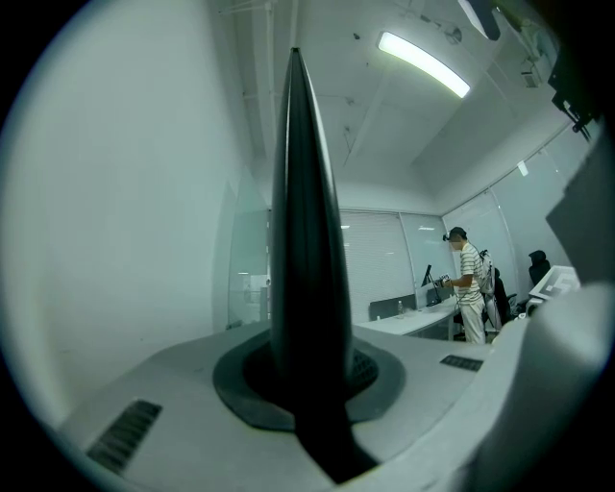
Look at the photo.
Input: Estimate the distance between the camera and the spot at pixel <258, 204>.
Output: Approximately 1.47 meters.
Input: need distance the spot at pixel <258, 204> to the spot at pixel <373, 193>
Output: Approximately 1.86 meters.
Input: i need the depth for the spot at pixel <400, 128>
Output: Approximately 1.82 meters.
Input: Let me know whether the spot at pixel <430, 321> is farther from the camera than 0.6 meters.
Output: Yes.
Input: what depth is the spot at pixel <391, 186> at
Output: Approximately 2.35 meters.
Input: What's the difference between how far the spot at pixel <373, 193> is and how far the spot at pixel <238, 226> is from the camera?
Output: Approximately 1.27 meters.
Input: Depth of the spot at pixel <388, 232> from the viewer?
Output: Approximately 2.07 meters.
